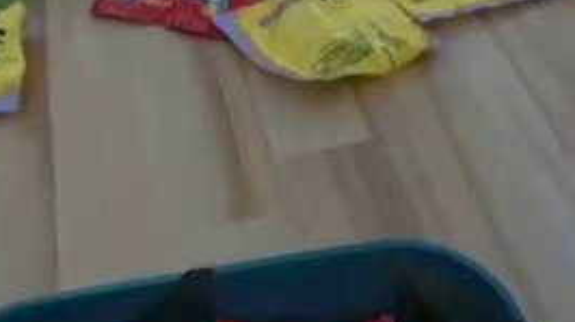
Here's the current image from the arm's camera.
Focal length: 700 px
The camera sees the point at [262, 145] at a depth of 0.298 meters.
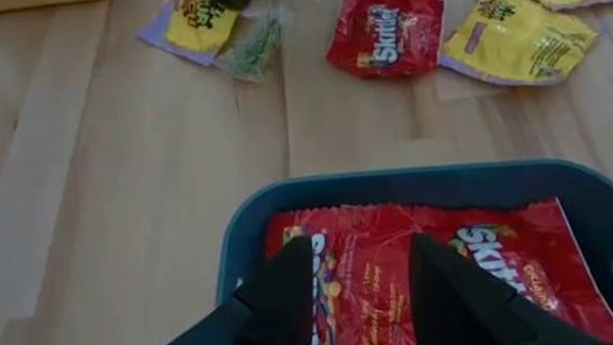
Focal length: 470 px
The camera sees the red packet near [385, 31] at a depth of 0.302 meters.
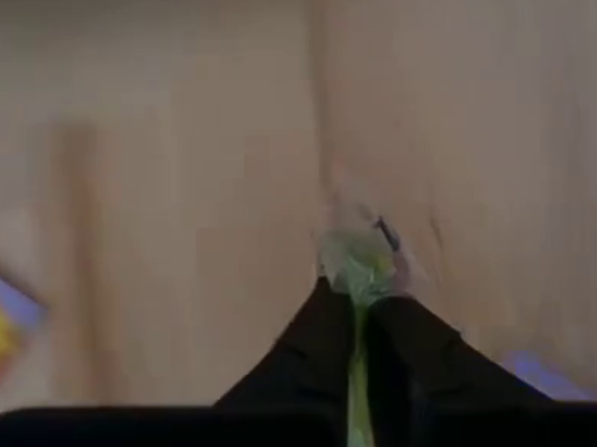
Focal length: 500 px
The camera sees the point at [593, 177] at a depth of 0.140 meters.
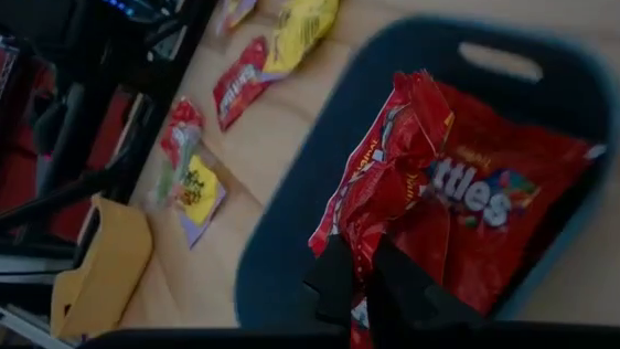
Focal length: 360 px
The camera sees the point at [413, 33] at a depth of 0.144 meters.
